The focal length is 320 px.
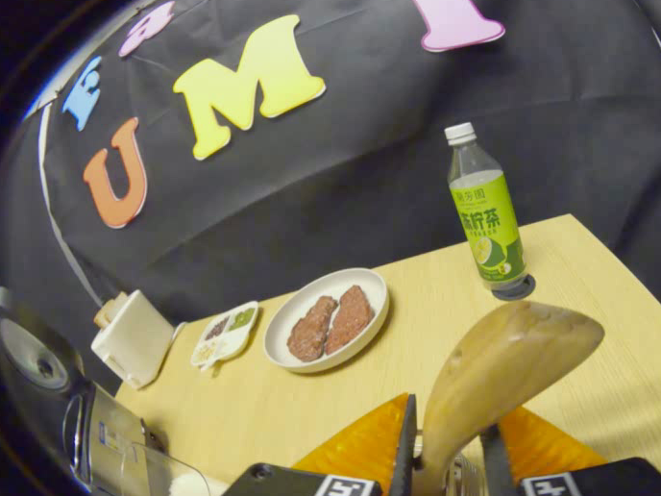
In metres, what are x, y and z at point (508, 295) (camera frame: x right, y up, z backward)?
(0.189, -0.057, -0.287)

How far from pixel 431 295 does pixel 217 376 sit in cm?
38.8

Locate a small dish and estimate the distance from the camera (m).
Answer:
[226, 333], 0.553 m

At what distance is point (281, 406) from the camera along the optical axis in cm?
32.9

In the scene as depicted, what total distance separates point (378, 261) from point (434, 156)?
27.9 centimetres

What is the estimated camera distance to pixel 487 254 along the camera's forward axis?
288 mm

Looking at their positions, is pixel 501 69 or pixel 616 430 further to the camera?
pixel 501 69

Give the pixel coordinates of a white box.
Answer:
(134, 340)

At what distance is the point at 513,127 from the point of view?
18.08 inches

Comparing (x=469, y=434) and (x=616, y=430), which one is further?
(x=616, y=430)

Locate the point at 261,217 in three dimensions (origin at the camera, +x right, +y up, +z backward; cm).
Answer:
(-15.9, 7.7, -68.7)

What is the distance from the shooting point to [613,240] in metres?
0.46

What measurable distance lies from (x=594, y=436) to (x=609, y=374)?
0.209ft

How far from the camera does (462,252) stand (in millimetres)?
416

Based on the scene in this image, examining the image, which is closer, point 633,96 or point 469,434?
point 469,434

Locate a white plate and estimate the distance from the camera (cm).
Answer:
(326,319), 43.1 cm

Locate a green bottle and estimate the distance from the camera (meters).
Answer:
[485, 212], 0.267 meters

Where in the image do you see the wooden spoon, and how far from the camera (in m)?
(497,376), 0.061 m

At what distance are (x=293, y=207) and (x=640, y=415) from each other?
2.197ft

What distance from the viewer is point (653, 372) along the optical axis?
114 mm

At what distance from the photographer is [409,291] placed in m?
0.40

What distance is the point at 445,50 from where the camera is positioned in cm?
43.8
